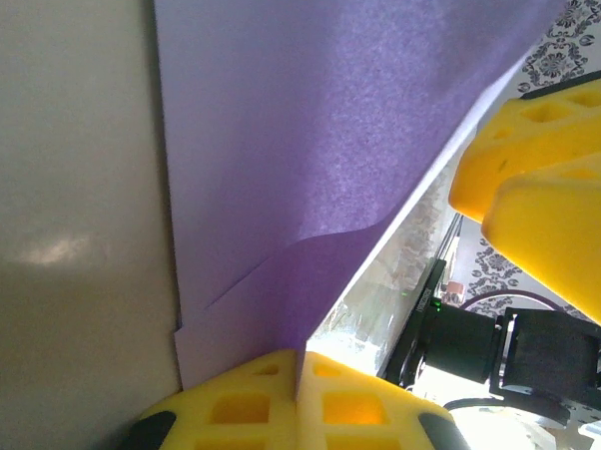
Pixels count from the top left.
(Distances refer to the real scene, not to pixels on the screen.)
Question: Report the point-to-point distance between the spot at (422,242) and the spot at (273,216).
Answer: roughly 9.9 in

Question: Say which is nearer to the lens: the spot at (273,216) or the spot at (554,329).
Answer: The spot at (273,216) is closer.

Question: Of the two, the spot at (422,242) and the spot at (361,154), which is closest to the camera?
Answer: I'd say the spot at (361,154).

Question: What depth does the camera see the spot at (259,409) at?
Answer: Around 2.8 in.

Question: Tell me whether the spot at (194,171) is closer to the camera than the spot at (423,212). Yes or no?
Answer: yes

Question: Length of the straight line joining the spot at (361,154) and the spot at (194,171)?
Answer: Close to 1.3 in.

